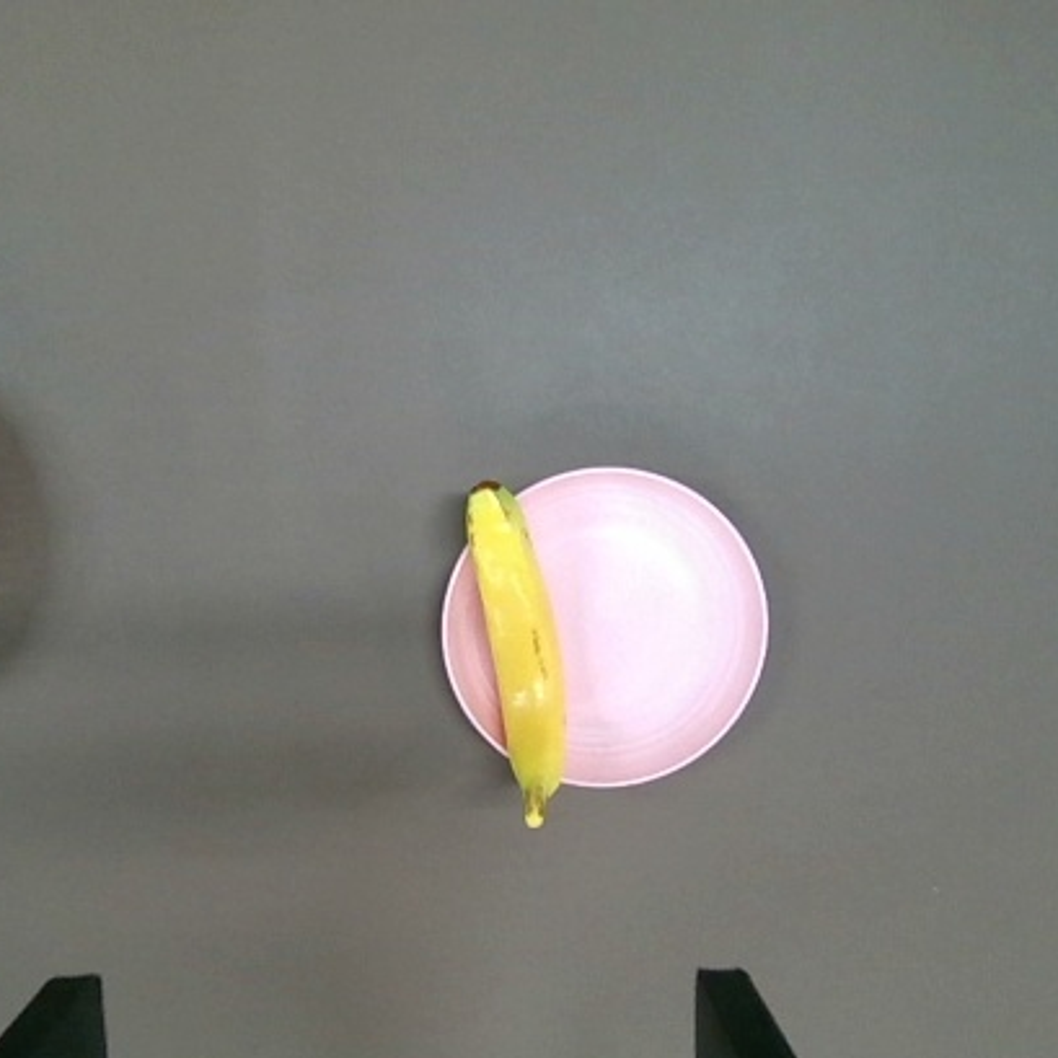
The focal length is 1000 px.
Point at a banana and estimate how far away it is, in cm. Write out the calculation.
Pixel: (521, 627)
Edge pixels: (493, 483), (551, 795)
Apparent span = sqrt((551 - 493)^2 + (795 - 483)^2) = 317 px
Physical span ≈ 18.5 cm
Depth = focal length * physical span / apparent span = 1000 * 18.5 / 317 = 58.4 cm
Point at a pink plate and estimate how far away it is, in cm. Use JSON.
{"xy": [653, 580], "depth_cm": 61.7}
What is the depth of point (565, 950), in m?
0.665
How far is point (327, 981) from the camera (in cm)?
67.4
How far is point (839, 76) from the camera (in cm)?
56.9
